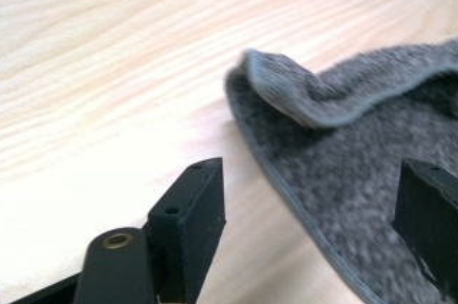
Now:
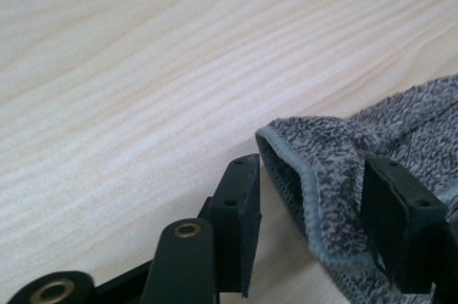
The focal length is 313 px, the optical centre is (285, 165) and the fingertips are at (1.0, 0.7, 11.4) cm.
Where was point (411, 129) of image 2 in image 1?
[354, 80]
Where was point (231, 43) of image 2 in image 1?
[210, 29]
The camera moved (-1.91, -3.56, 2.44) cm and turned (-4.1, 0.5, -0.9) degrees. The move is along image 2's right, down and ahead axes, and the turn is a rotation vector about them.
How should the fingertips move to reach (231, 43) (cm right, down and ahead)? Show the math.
In image 1: (210, 29)
Lens distortion: small
Without the rotation = (210, 29) rotated by (4.1, -0.5, 0.9) degrees = (207, 0)
Shift in y = 0 - 43 = -43 px
Pixels from centre = 0 - 165 = -165 px
Depth = (focal length · move down - pixels from centre · move ahead) / shift = (313 · (-3.56) - (-165) · 2.44) / (-43) = (-1114.28 - (-402.6)) / (-43) = -711.68 / (-43) = 16.6 cm
Right of the camera = (x - centre x) · depth / focal length = (231 - 285) · 16.6 / 313 = -2.9 cm
Down from the camera = (y - centre y) · depth / focal length = (43 - 165) · 16.6 / 313 = -6.5 cm
From the fingertips = (right, down, depth) - fingertips = (-2.9, -6.5, 16.6) - (1.0, 0.7, 11.4) = (-3.9, -7.2, 5.2) cm
Would closing now pinch that exact spot? no
